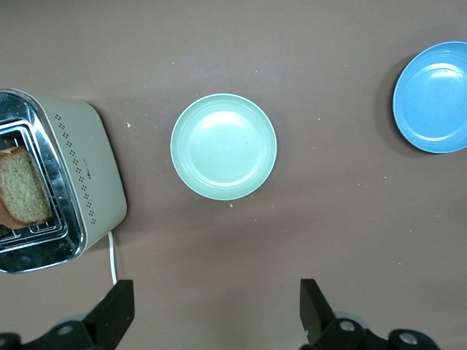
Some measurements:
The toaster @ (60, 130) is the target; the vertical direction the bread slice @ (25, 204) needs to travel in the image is up.
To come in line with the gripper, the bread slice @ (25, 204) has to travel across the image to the right.
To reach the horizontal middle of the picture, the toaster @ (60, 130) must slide right.
